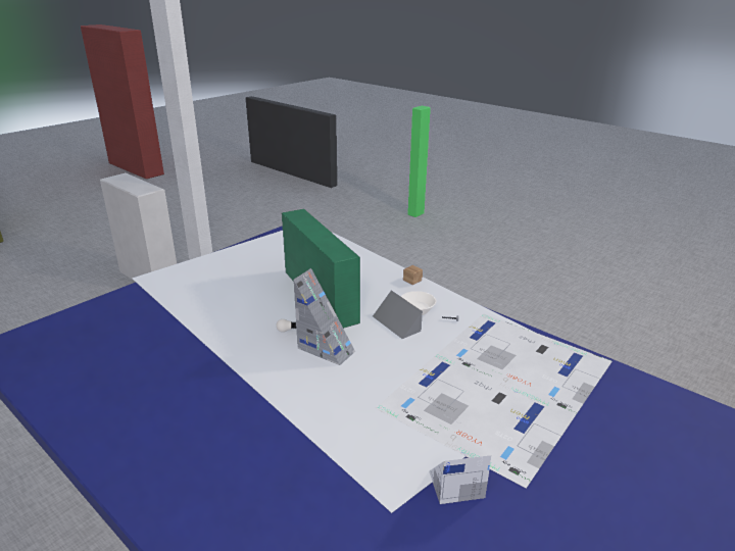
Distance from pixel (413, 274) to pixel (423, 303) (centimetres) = 7.4
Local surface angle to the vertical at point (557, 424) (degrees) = 90
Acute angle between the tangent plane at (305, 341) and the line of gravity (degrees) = 0
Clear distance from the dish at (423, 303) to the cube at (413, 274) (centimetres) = 5.3
